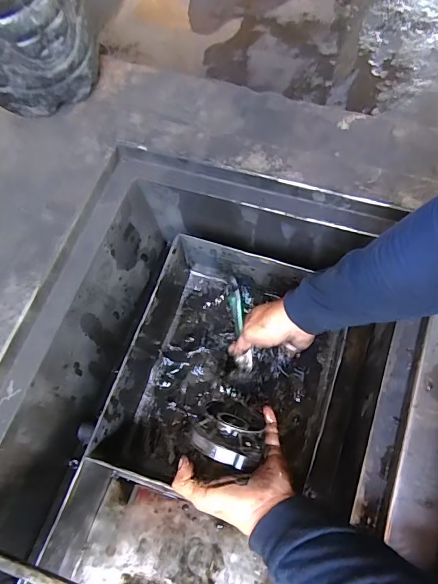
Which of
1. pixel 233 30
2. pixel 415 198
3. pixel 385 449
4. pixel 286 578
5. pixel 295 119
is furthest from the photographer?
pixel 233 30

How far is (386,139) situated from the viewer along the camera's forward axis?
1.747 feet

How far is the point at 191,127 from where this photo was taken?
0.578 metres

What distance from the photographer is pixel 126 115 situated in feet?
1.960

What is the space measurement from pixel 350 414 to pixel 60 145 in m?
0.550

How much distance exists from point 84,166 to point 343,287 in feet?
1.214

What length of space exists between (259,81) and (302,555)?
0.755 metres

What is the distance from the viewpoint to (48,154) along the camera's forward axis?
57.9cm

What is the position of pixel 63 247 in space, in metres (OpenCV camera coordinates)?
(-0.188, -0.049, 0.530)

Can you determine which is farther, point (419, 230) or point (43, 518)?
point (43, 518)

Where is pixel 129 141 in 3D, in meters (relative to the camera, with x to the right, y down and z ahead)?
(-0.114, -0.193, 0.580)

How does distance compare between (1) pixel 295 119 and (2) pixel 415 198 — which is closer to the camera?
(2) pixel 415 198

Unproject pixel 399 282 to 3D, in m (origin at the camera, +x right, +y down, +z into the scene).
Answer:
(0.173, -0.006, 0.380)

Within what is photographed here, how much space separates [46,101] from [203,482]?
511 mm

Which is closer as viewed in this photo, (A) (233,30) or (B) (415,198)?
(B) (415,198)

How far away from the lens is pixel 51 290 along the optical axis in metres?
0.521

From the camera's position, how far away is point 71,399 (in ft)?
1.858

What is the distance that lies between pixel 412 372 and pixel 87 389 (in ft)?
1.452

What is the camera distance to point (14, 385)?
48.4 cm

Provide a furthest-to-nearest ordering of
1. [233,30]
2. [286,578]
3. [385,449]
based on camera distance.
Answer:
[233,30] > [385,449] > [286,578]

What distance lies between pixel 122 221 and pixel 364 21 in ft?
2.074

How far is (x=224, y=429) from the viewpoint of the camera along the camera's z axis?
445 mm

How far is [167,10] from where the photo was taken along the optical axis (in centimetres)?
90.2
